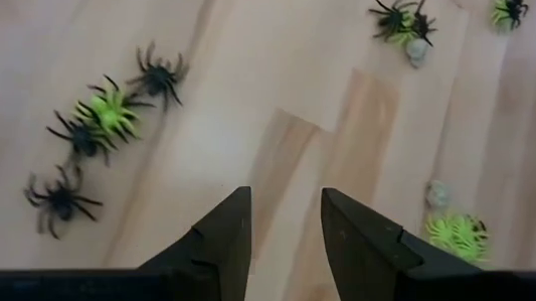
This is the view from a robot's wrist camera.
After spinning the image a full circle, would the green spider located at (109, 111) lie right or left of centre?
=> Left
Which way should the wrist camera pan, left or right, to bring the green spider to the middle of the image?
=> Left
